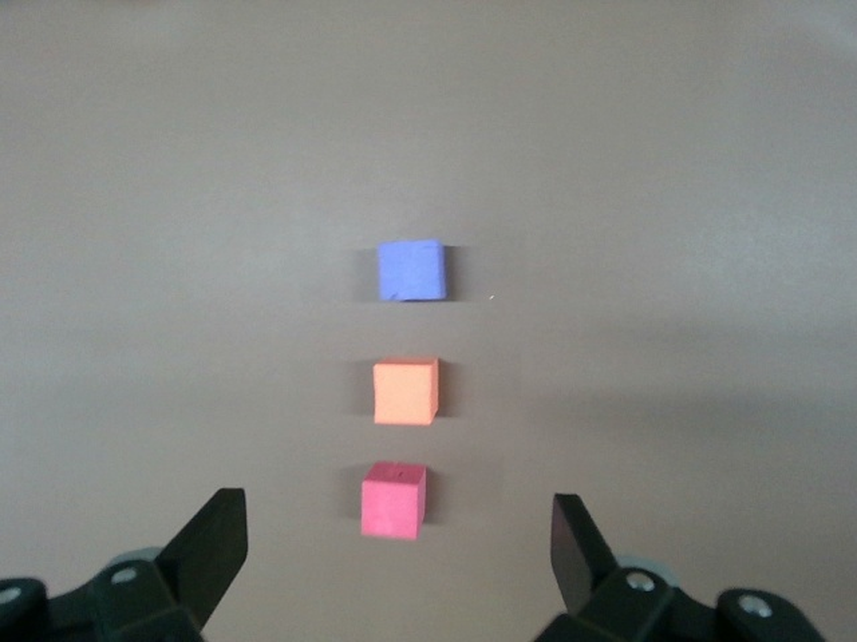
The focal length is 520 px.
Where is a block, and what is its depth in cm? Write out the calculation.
Location: (394, 487)
Endpoints: (389, 536), (396, 463)
Span in pixels = √((396 − 389)² + (536 − 463)²) = 73 px
Physical span ≈ 7.8 cm
Distance = focal length × physical span / span in pixels = 520 × 7.8 / 73 = 55.6 cm
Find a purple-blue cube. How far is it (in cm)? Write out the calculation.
Location: (411, 273)
Endpoints: (380, 272), (444, 269)
Span in pixels = √((444 − 380)² + (272 − 269)²) = 64 px
Physical span ≈ 6.5 cm
Distance = focal length × physical span / span in pixels = 520 × 6.5 / 64 = 52.8 cm
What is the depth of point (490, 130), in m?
0.559
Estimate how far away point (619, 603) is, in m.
0.098
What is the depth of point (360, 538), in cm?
61.3
